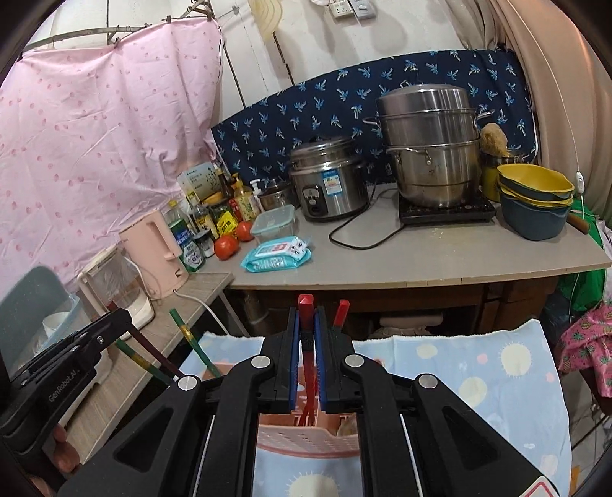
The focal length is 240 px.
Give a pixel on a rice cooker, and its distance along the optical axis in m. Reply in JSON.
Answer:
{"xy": [328, 187], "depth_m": 0.712}

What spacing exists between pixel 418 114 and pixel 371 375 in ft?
1.888

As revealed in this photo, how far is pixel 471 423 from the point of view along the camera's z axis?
4.0 centimetres

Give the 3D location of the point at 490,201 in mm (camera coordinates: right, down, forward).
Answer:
(608, -185, 599)

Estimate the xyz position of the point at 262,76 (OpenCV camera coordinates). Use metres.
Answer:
(-0.218, -0.880, 0.893)

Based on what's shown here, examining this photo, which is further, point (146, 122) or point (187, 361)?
point (146, 122)

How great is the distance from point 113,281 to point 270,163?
0.860m

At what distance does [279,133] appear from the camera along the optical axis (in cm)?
95.5

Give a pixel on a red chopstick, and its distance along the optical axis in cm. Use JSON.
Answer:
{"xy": [306, 306], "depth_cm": 11.3}

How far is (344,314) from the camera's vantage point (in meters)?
0.176

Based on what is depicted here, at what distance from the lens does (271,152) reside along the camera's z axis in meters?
1.032

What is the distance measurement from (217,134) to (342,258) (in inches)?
37.74

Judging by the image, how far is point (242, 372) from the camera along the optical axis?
6.9cm

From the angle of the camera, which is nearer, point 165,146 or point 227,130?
point 165,146

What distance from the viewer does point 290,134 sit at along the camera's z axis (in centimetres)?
94.3

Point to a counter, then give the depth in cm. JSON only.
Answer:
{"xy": [420, 260], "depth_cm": 48.1}

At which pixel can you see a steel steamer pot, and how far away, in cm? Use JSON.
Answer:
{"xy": [432, 152], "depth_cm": 47.0}

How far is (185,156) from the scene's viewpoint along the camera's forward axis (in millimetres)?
946

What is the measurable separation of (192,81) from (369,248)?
110.2 centimetres

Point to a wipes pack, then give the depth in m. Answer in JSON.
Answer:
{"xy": [275, 258], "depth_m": 0.614}

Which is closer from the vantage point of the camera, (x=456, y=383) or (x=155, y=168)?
(x=456, y=383)

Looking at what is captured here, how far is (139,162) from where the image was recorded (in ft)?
2.314
